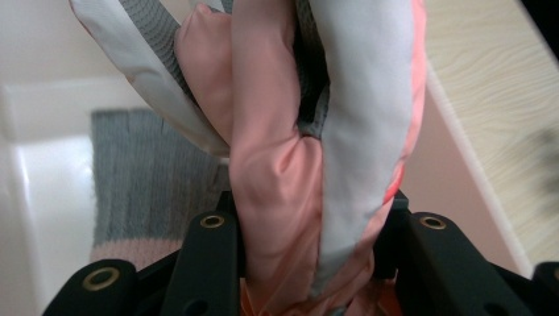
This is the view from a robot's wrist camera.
In three-dimensional space, how far apart are the point at (32, 86) and the point at (288, 291) in inches? 9.6 inches.
Can you see whether the point at (372, 287) or the point at (27, 111) is farther from the camera? The point at (27, 111).
how far apart the point at (365, 219) and the point at (223, 79)
(in inches) 2.1 inches.
Quick one: the point at (288, 291) or the point at (32, 86), which is farther out from the camera? The point at (32, 86).
